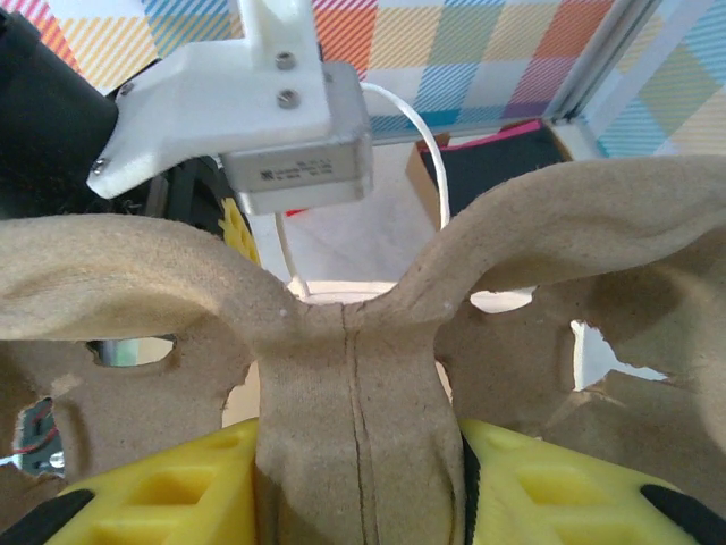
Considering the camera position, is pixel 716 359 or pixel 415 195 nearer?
pixel 716 359

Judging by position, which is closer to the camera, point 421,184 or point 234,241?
point 234,241

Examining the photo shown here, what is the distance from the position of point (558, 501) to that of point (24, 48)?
15.6 centimetres

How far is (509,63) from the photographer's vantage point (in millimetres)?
666

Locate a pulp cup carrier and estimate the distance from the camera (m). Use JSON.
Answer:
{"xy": [340, 341], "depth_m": 0.075}

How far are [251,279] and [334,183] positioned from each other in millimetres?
64

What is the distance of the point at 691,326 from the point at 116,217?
0.130m

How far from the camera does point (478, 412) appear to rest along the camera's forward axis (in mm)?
115

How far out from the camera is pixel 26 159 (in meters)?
0.115

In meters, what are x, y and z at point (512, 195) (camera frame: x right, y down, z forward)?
(0.027, -0.013, 0.077)

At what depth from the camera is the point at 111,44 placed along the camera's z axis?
489 mm

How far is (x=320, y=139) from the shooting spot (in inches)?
4.57

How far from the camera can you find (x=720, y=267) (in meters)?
0.101

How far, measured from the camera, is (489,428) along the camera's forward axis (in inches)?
3.25

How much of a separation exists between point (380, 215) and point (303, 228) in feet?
0.343

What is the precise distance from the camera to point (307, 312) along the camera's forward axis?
75 mm

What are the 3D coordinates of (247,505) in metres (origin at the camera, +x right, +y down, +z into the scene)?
(-0.017, 0.035, 0.068)

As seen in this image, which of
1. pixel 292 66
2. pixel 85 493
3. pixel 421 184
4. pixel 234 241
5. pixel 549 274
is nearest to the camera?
pixel 85 493
